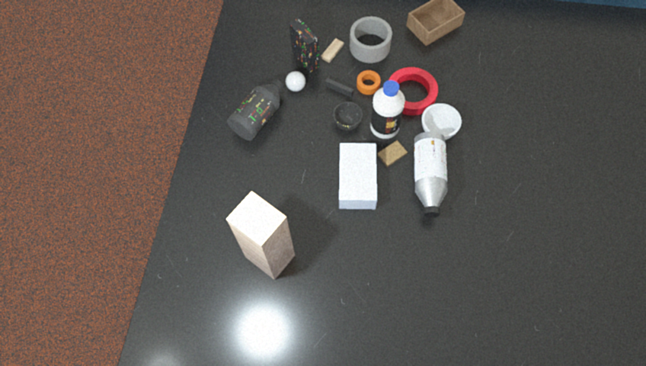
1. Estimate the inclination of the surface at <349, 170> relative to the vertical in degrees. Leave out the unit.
90
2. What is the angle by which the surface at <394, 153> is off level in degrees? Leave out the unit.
0
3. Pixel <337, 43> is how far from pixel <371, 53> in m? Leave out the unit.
0.09
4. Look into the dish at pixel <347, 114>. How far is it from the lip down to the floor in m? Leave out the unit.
0.02
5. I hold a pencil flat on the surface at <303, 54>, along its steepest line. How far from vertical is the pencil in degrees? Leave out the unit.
0
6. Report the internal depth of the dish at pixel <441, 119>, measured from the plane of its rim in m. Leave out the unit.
0.03
